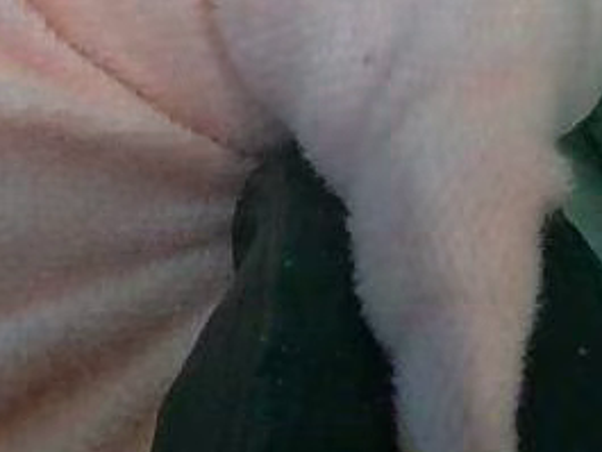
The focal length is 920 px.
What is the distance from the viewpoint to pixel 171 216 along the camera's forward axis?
0.098m

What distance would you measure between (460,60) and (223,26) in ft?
0.099

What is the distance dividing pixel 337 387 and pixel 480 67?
24 mm

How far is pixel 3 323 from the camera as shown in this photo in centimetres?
9.1

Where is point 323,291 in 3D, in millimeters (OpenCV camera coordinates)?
(2, 4, 65)

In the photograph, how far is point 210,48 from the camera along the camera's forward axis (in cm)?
9.0

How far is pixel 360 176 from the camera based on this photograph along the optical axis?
0.067 meters

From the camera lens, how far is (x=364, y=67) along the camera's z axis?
6.8 cm

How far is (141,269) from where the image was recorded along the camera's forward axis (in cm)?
9.8

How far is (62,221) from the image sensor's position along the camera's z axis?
94 mm

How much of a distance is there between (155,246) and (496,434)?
0.162ft

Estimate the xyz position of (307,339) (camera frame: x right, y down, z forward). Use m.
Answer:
(0.001, 0.007, 0.062)

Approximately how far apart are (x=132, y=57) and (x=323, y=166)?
0.031m

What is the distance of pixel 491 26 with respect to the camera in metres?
0.065

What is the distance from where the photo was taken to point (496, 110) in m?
0.063

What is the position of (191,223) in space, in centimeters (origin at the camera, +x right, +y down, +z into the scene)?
(-1.1, 0.0, 9.9)
